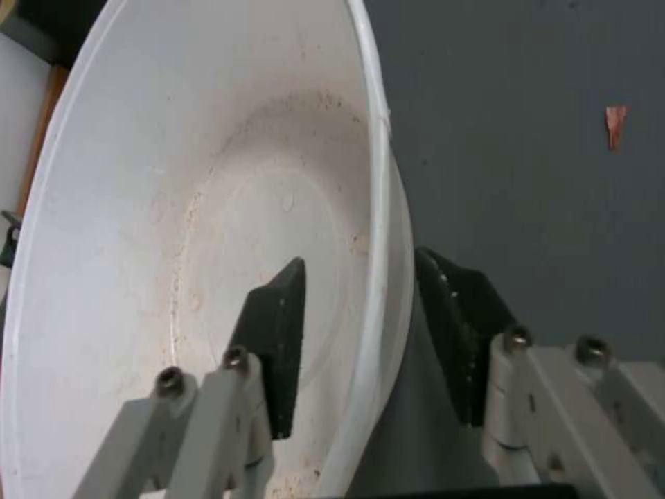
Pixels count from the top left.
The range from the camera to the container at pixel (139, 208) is 23.1cm.
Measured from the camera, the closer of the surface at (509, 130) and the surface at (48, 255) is the surface at (509, 130).
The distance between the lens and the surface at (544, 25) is 17.4cm.
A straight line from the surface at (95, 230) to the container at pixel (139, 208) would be 2.8cm long.
